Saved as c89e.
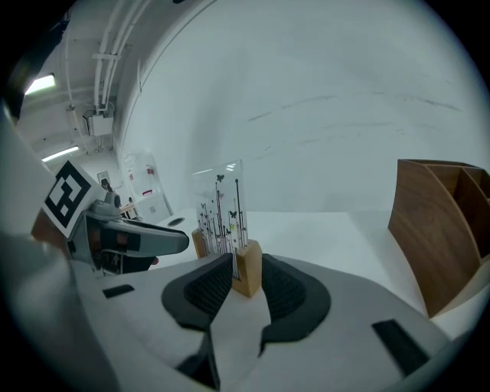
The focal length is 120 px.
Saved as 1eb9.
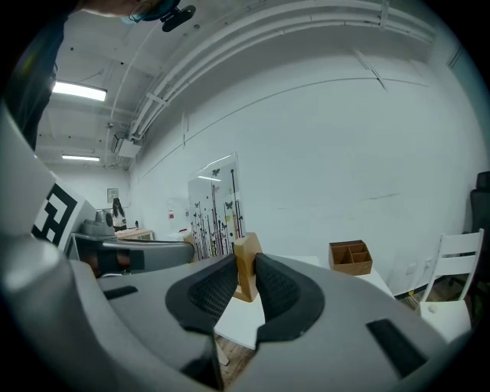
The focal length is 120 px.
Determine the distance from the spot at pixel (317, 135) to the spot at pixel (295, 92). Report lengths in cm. 49.4 cm
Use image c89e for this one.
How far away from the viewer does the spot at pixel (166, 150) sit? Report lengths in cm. 79.9 cm
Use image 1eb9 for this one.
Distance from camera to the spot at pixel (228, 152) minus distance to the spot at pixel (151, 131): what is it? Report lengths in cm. -114.9 cm
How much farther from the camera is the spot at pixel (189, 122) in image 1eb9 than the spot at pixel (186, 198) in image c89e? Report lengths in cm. 66.4 cm
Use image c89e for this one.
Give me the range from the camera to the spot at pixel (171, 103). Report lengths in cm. 60.0 cm
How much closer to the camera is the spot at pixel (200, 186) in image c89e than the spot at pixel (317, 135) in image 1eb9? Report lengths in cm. 64.1 cm
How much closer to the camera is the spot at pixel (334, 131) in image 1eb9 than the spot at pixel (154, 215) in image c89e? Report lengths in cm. 28.6 cm
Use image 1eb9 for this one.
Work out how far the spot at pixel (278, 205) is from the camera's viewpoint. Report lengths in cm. 94.1 cm
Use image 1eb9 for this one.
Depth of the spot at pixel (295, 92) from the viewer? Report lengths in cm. 81.2 cm
